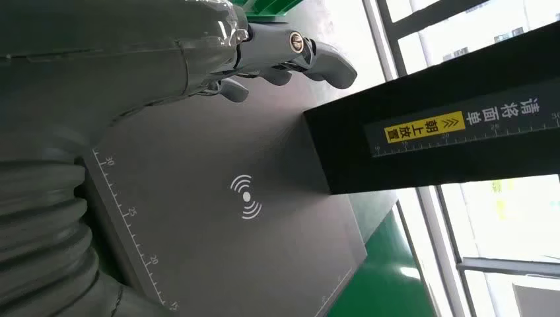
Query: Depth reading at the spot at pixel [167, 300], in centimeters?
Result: Approx. 21.1 cm.
